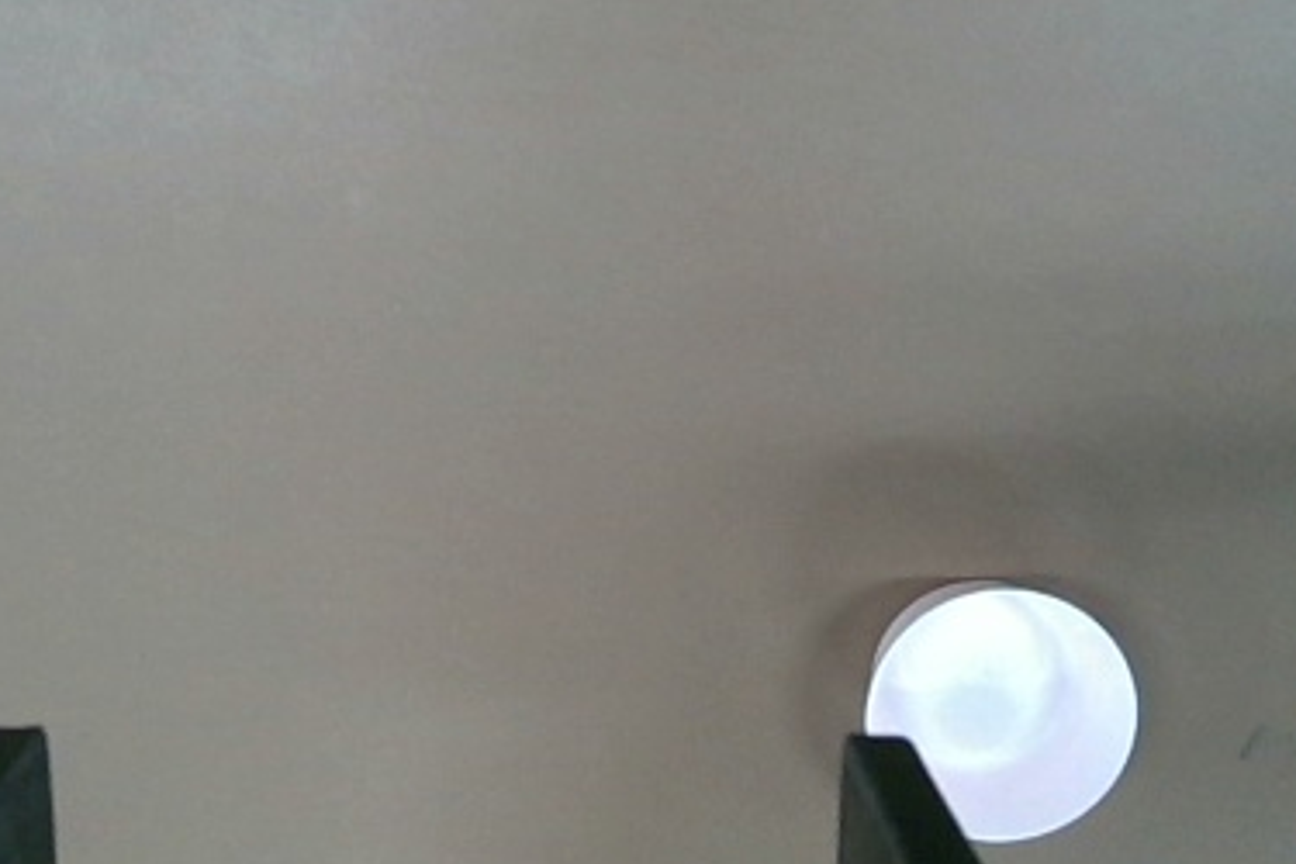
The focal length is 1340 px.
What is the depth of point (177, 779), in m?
0.669
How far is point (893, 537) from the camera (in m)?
0.632
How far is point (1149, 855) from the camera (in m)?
0.648
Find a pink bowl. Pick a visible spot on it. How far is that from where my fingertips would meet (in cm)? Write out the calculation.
Where the fingertips would meet: at (445, 815), depth ≈ 16.4 cm
Pink bowl: at (1000, 706), depth ≈ 63.5 cm
Ahead = object depth − fingertip depth = 63.5 − 16.4 = 47.1 cm
Right of the fingertips ≈ 23.5 cm
Down from the fingertips ≈ 12.7 cm
Straight-line distance = √(ahead² + right² + down²) = √(47.1² + 23.5² + 12.7²) = 54.1 cm
